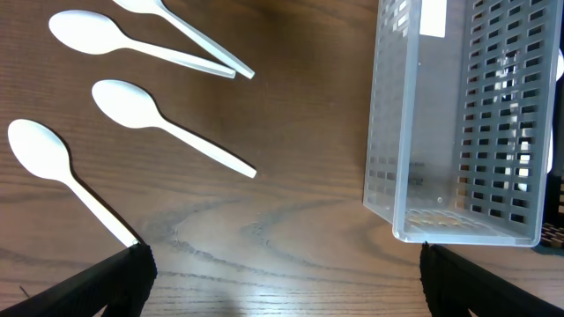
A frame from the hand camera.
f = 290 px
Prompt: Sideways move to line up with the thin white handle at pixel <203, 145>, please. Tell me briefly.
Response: Best guess: 3.1 inches to the left.

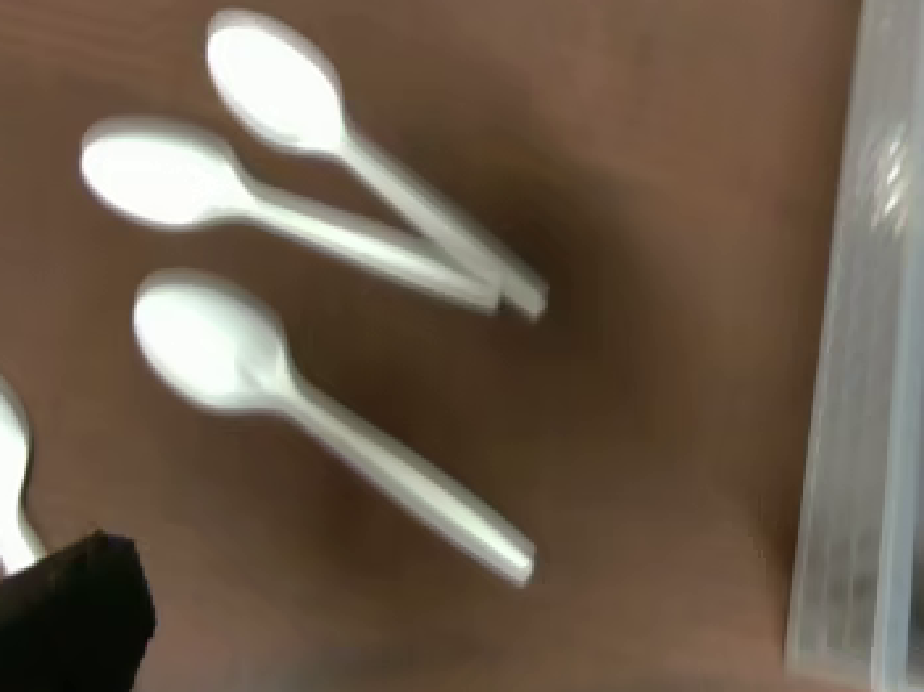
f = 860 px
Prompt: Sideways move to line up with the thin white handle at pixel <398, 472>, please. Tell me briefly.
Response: Best guess: 1.9 inches to the left.

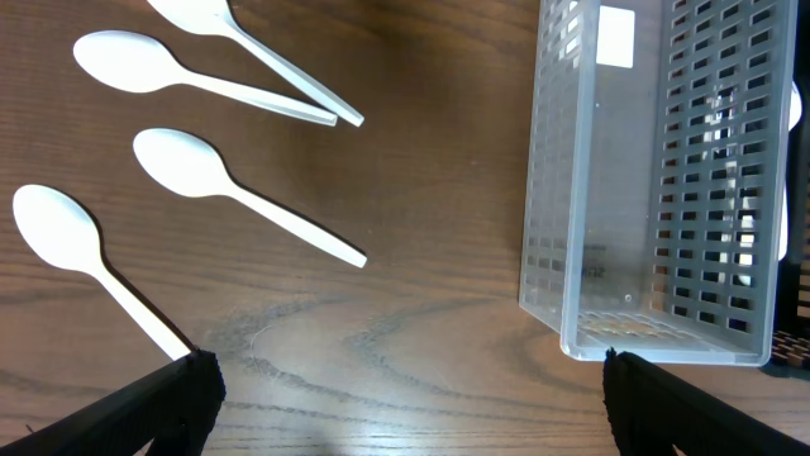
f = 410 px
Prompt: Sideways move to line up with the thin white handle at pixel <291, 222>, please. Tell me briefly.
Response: Best guess: 3.1 inches to the left.

